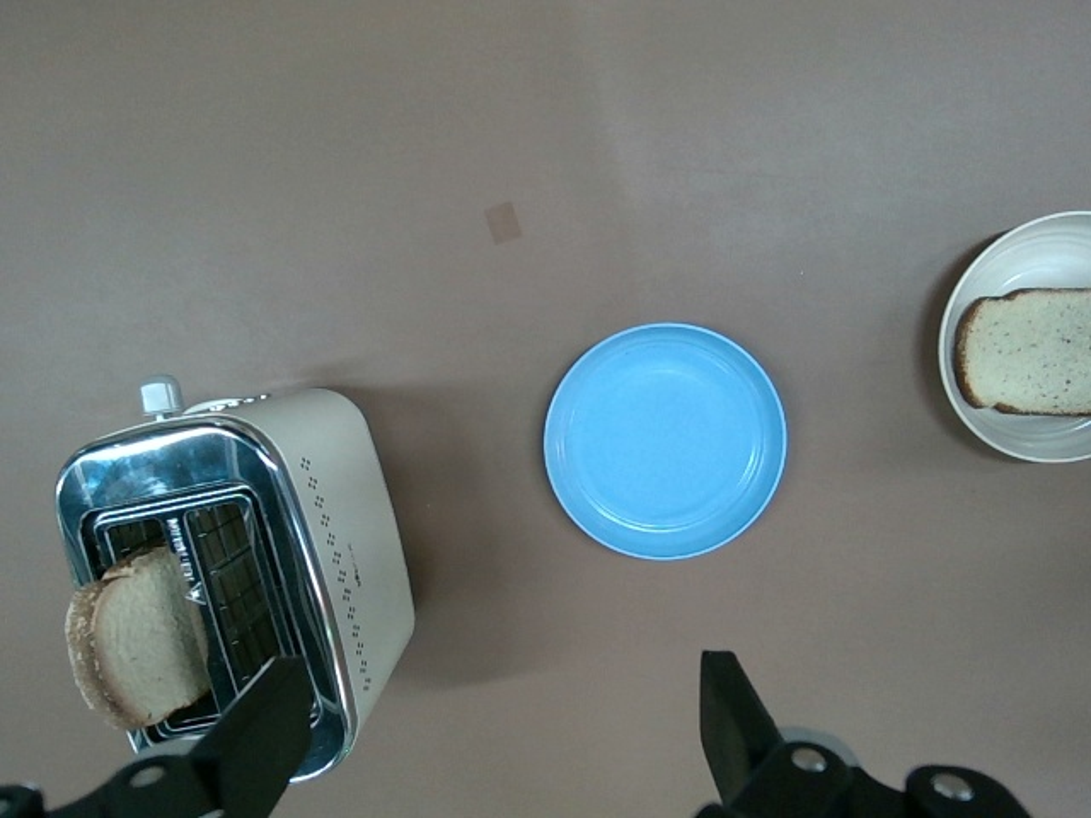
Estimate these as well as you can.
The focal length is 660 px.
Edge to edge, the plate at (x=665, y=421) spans 20 centimetres.
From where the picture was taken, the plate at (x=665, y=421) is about 55 centimetres away.
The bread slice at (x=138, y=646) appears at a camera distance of 39 centimetres.
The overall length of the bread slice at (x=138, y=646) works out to 10 centimetres.
